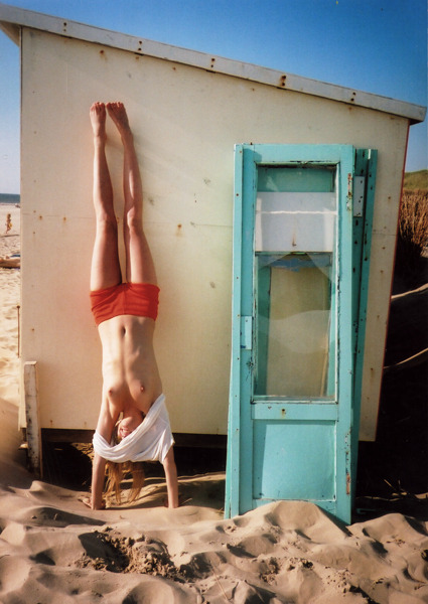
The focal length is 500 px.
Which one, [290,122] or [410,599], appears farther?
[290,122]

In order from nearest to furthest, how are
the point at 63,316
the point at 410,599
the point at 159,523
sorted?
the point at 410,599, the point at 159,523, the point at 63,316

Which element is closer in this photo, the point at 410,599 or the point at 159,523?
the point at 410,599

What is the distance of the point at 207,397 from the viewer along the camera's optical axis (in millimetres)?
3934

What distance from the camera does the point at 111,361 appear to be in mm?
3609

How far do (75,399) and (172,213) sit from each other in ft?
5.39

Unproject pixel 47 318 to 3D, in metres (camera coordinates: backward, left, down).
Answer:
(-3.88, 1.29, 0.13)

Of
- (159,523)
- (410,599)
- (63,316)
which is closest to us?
(410,599)

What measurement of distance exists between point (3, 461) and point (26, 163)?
2.27m

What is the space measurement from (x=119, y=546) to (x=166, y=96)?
2.96m

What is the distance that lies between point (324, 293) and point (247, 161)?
3.50 ft

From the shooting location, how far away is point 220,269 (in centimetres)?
379

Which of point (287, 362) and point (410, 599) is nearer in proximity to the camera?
point (410, 599)

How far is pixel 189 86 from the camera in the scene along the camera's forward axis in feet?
11.8

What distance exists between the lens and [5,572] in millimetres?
2369

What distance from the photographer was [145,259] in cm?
364

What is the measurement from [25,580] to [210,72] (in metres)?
3.29

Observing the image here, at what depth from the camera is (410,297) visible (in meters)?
7.44

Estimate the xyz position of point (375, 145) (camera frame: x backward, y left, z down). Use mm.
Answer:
(-3590, -1152, -1119)

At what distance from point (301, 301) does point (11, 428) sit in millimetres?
2764

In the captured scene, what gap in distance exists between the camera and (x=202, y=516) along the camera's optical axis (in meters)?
3.44

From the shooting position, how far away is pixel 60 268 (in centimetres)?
384

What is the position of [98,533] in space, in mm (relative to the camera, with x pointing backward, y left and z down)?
(-2809, 648, 1292)
